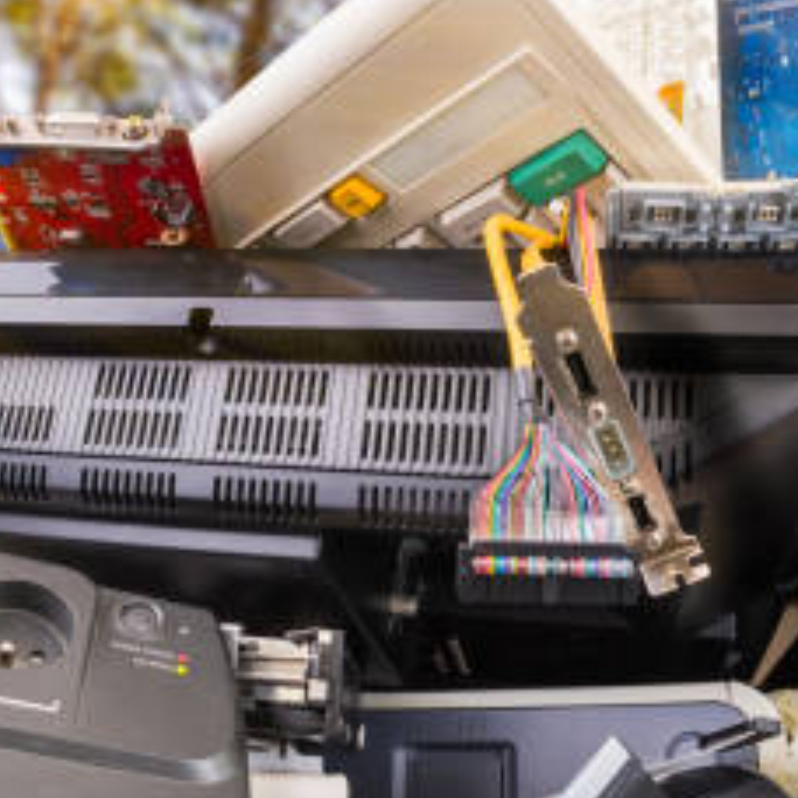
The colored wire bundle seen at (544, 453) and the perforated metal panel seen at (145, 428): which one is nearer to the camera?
the colored wire bundle

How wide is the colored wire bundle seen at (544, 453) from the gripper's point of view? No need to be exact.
4 centimeters

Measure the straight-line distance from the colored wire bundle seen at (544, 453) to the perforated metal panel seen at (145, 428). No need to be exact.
19 centimeters

